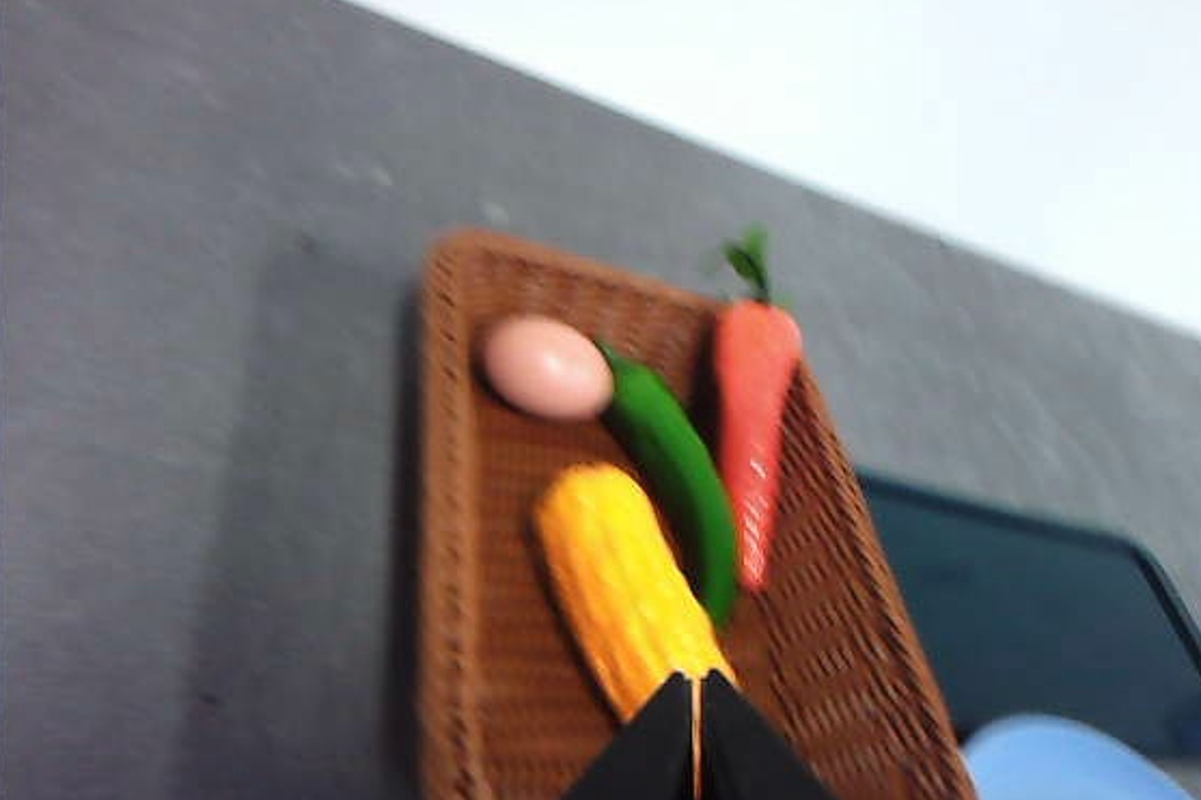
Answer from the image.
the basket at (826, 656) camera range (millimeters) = 405
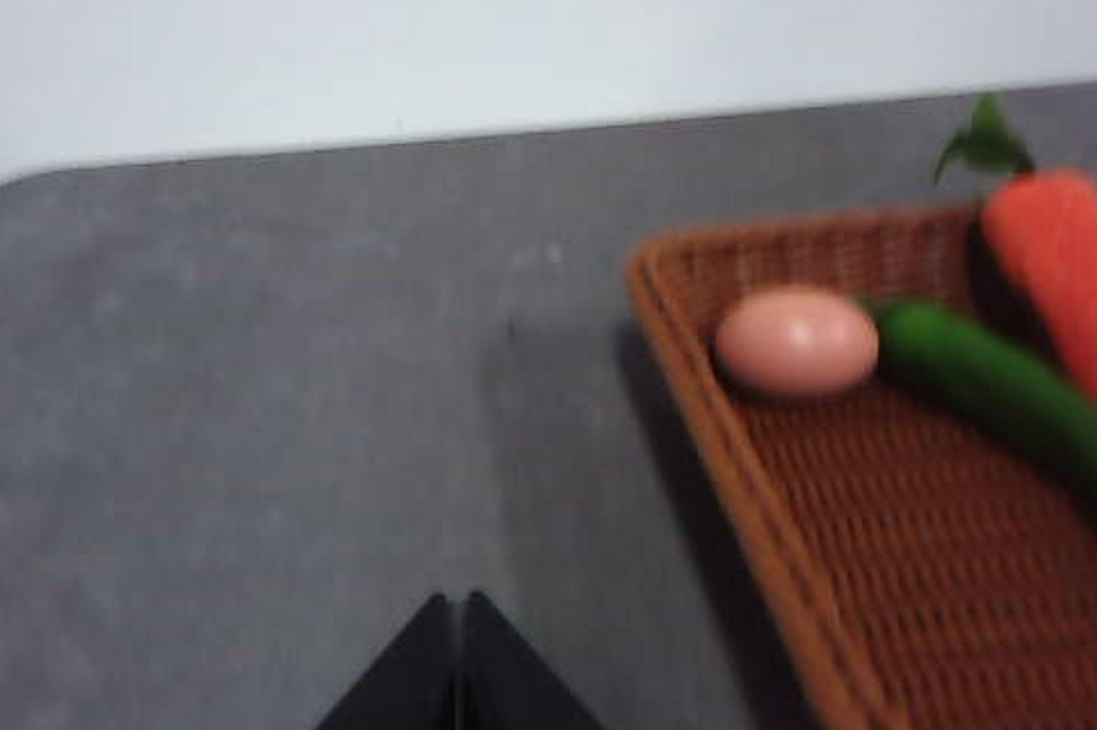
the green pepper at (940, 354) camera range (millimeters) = 381
